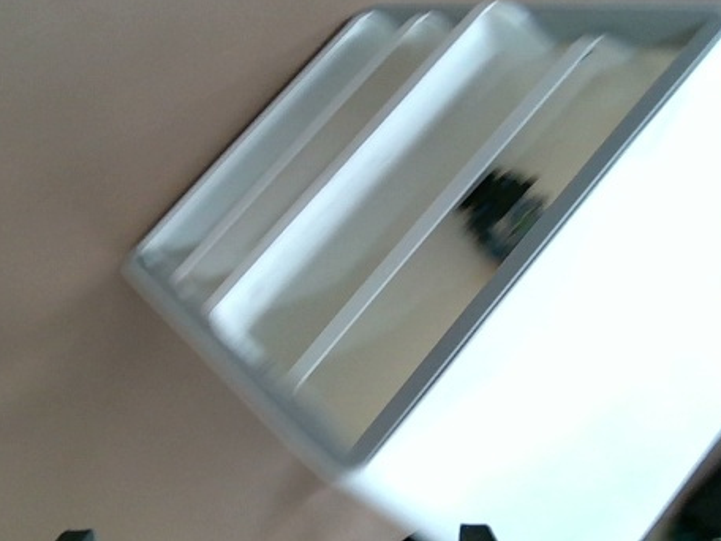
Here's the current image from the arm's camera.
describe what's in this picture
A blurry, tilted view of a white and grey tray or drawer with long divided compartments, one holding a small dark object, against a brownish surface.

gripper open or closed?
It looks open, with dark tips spaced apart along the bottom edge.

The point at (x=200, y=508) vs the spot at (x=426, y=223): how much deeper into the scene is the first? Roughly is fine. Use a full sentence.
Behind the spot at (x=426, y=223), at a greater camera distance, sits the point at (x=200, y=508), by 252 millimeters.

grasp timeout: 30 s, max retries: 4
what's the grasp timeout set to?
The grasp timeout is 30 s.

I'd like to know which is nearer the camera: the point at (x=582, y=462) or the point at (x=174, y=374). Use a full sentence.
In the comparison between the point at (x=582, y=462) and the point at (x=174, y=374), the closer to the camera is the point at (x=582, y=462).

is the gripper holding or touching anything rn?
It doesn't look like it's holding anything; only small dark tips show at the bottom edge.

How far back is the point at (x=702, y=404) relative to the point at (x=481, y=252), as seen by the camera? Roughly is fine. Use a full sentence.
How much farther the point at (x=702, y=404) is than the point at (x=481, y=252) from the camera: 152 millimeters.

